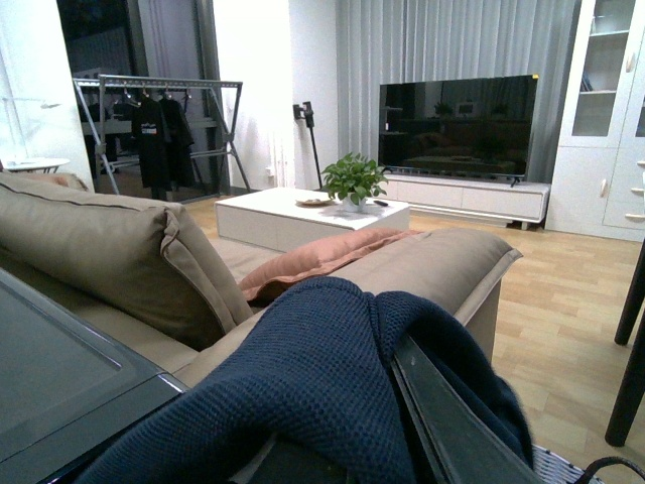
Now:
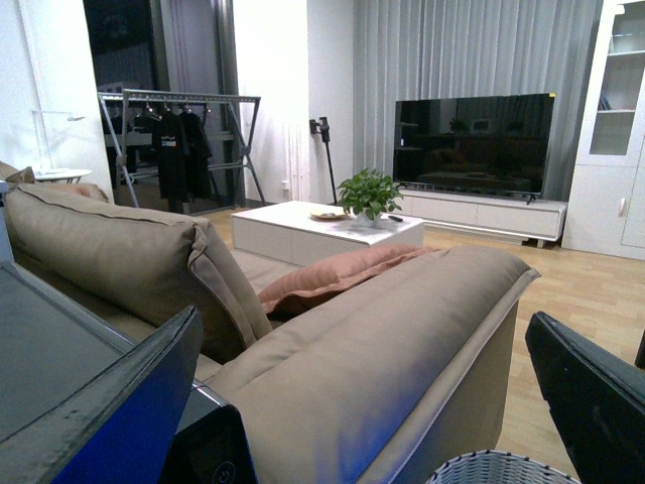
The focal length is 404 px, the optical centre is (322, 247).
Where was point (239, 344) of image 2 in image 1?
[218, 331]
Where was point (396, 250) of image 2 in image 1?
[379, 233]
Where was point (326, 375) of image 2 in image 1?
hidden
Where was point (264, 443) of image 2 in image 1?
hidden
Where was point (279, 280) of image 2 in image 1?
[262, 266]
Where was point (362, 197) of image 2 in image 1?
[346, 182]
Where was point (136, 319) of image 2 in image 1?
[111, 308]
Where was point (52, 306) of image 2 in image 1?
[14, 295]
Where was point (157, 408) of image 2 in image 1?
on the gripper
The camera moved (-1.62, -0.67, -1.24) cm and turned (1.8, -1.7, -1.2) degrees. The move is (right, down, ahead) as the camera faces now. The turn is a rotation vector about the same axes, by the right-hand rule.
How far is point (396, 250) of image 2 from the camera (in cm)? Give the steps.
Match in image 1: (379, 233)
Lens distortion: small
Without the rotation = (379, 233) rotated by (-1.8, 1.7, 1.2) degrees = (391, 247)
Shift in x = 391 − 396 = -5 px, too small to triangulate
Depth by eye ≈ 115.9 cm
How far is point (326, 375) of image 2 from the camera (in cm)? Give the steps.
Match in image 1: hidden, so can't triangulate
Depth by eye ≈ 48.5 cm
